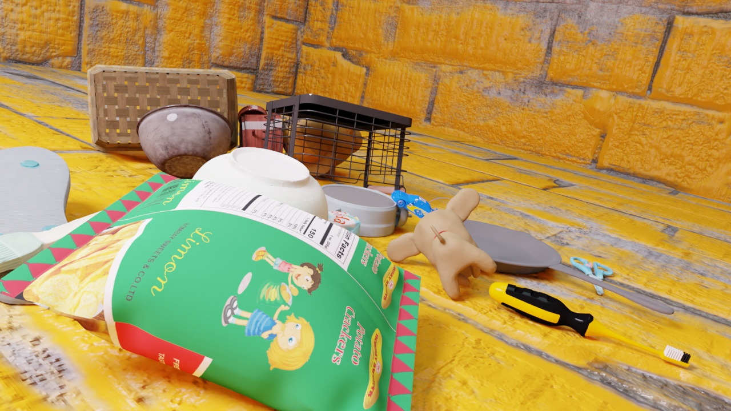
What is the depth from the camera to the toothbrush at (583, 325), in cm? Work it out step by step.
Opposite edges: (489, 287), (688, 367)
Physical span parallel to the image plane ≈ 21.8 cm
Span in the image = √((688 - 489)² + (367 - 287)²) = 214 px
Focal length ≈ 520 px
Distance from the camera = focal length · physical span / span in the image = 520 · 21.8 / 214 = 53.0 cm
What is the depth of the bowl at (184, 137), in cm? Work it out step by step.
Opposite edges: (137, 134), (232, 134)
Physical span parallel to the image plane ≈ 14.9 cm
Span in the image = 232 - 137 = 95 px
Distance from the camera = focal length · physical span / span in the image = 520 · 14.9 / 95 = 81.6 cm
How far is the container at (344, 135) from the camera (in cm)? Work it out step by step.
Opposite edges: (265, 125), (404, 153)
Physical span parallel to the image plane ≈ 23.7 cm
Span in the image = √((404 - 265)² + (153 - 125)²) = 142 px
Distance from the camera = focal length · physical span / span in the image = 520 · 23.7 / 142 = 86.8 cm
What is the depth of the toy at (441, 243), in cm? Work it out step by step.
Opposite edges: (388, 257), (478, 192)
Physical span parallel to the image plane ≈ 12.6 cm
Span in the image = √((478 - 388)² + (257 - 192)²) = 111 px
Distance from the camera = focal length · physical span / span in the image = 520 · 12.6 / 111 = 59.0 cm
